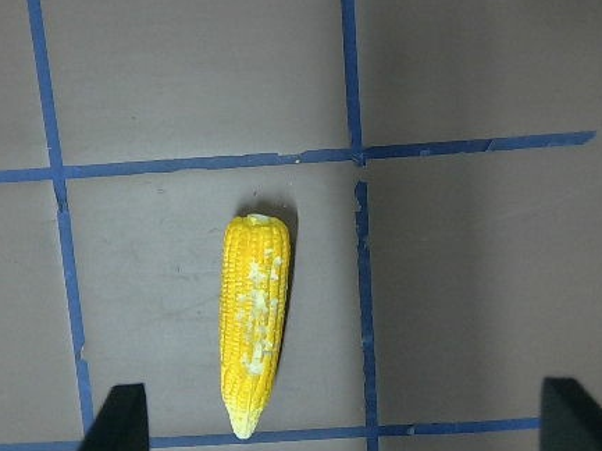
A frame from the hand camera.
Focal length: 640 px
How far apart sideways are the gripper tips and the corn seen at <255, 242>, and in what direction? Looks like 3.8 centimeters left.
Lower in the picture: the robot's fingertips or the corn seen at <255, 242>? In the picture, the robot's fingertips appear lower than the corn seen at <255, 242>.
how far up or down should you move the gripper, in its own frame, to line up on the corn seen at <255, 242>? You'd move 3.4 centimeters down.
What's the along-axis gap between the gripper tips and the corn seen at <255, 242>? Approximately 31.5 centimeters.
